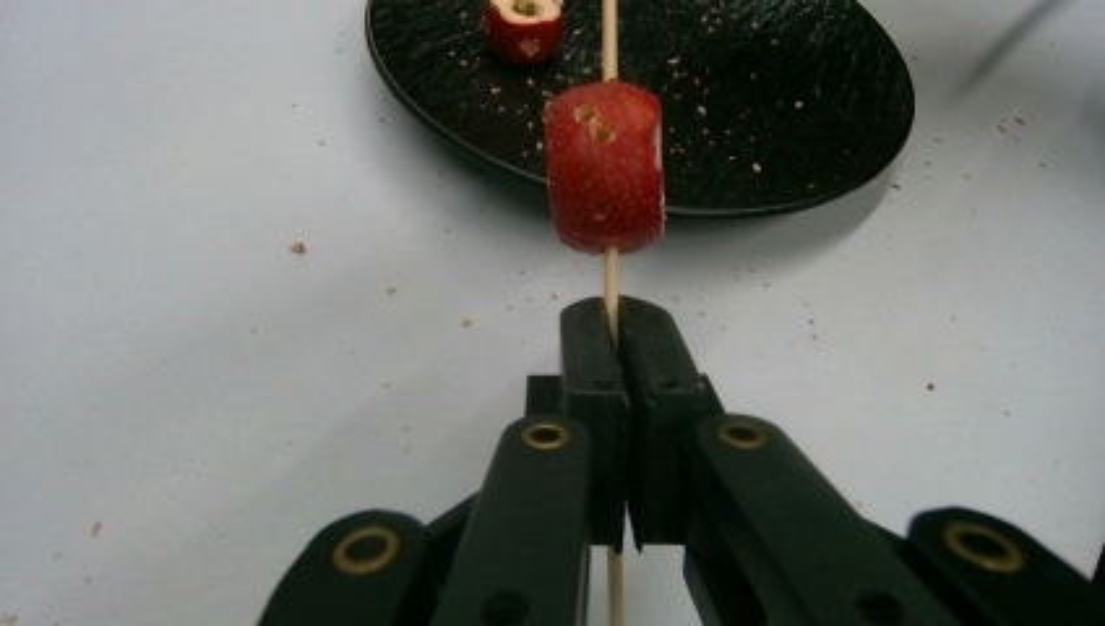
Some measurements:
Where is the red cored fruit chunk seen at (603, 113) located with respect to the camera? Answer as x, y, z in centimeters, with axes x right, y down, z forward.
(0.7, -2.8, 7.9)

